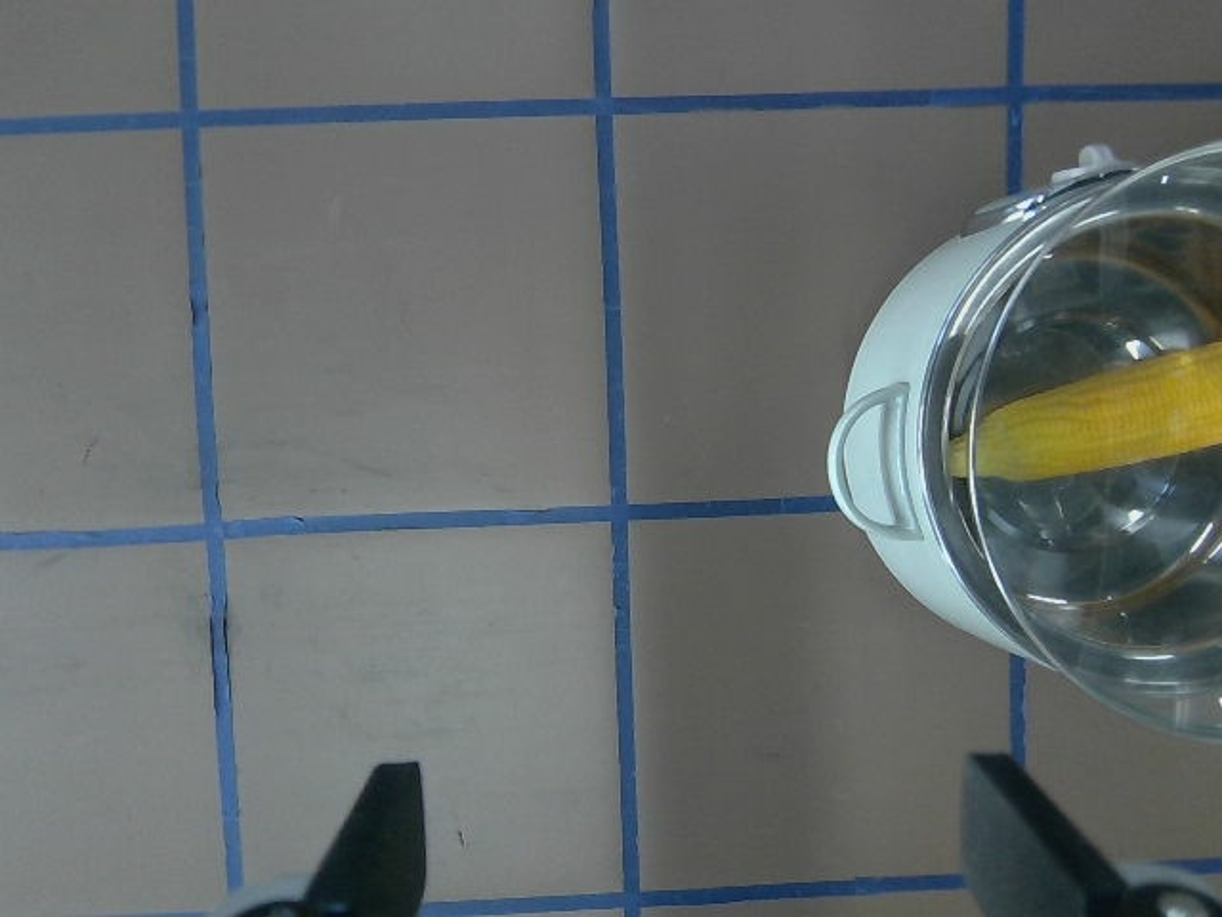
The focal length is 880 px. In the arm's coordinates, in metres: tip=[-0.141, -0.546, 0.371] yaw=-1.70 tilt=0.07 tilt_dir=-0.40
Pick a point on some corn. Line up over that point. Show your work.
Corn: at (1148, 409)
Where the gripper would land: (626, 534)
Offset right in the picture ≈ 0.255 m
Offset up in the picture ≈ 0.070 m
Picture right, in the arm's axes = (cos(yaw), sin(yaw)) = (cos(-1.70), sin(-1.70)) = (-0.129, -0.992)
Picture up, in the arm's axes = (-sin(yaw), cos(yaw)) = (0.992, -0.129)
Move = offset right · picture right + offset up · picture up = 0.255 · (-0.129, -0.992) + 0.070 · (0.992, -0.129) = (0.037, -0.262) m
Goal = tip + move = (-0.141, -0.546) + (0.037, -0.262) = (-0.104, -0.808) m
Length of the move = √(0.037² + (-0.262)²) = 0.265 m
Lined up before moving (within 0.02 m)? 0.265 ≥ 0.02, so no
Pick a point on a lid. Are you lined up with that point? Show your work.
Lid: at (1089, 453)
Where the gripper would land: (626, 534)
Offset right in the picture ≈ 0.228 m
Offset up in the picture ≈ 0.049 m
Picture right, in the arm's axes = (cos(yaw), sin(yaw)) = (cos(-1.70), sin(-1.70)) = (-0.129, -0.992)
Picture up, in the arm's axes = (-sin(yaw), cos(yaw)) = (0.992, -0.129)
Move = offset right · picture right + offset up · picture up = 0.228 · (-0.129, -0.992) + 0.049 · (0.992, -0.129) = (0.019, -0.232) m
Goal = tip + move = (-0.141, -0.546) + (0.019, -0.232) = (-0.122, -0.778) m
Length of the move = √(0.019² + (-0.232)²) = 0.233 m
Lined up (within 0.02 m)? 0.233 ≥ 0.02, so no
